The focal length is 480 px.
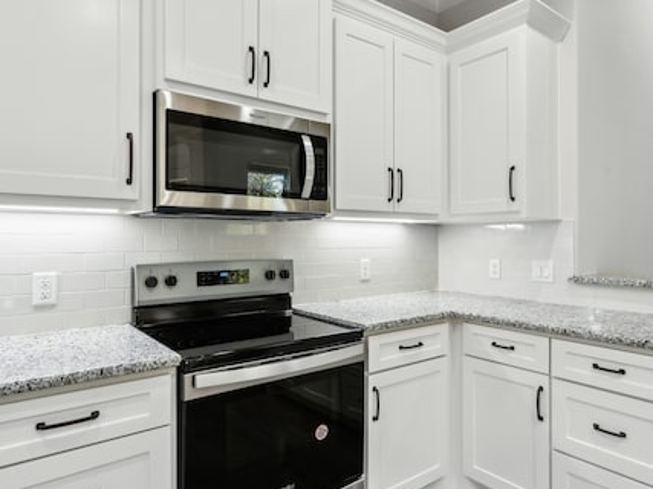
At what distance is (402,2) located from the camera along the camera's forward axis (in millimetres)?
2991

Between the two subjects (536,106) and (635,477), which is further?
(536,106)

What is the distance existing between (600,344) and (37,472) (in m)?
1.88

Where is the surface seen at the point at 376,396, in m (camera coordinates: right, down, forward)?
(0.22, 0.64, 2.04)

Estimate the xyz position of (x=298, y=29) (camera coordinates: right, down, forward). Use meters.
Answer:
(-0.11, -0.91, 1.99)

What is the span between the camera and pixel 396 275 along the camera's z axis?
2.89 meters

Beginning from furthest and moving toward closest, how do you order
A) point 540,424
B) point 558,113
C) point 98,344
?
point 558,113 > point 540,424 > point 98,344

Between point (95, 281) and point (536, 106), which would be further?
point (536, 106)

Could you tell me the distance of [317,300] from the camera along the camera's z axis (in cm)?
254

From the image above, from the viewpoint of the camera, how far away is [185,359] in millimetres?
1508

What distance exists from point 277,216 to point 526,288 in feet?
4.84

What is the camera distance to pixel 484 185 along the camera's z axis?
2458 millimetres

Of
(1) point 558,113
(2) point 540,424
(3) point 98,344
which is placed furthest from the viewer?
(1) point 558,113

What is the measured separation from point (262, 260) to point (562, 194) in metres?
1.58

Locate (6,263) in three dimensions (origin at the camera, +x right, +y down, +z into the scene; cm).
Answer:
(-112, 6, 175)

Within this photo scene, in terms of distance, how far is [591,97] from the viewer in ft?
8.08

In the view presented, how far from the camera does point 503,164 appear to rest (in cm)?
237

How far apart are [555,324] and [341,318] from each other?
0.90m

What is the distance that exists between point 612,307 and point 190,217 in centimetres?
204

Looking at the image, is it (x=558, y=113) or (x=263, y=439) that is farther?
(x=558, y=113)

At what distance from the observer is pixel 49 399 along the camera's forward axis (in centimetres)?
133

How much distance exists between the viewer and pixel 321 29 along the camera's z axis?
6.74ft

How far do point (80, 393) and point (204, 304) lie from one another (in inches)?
30.1
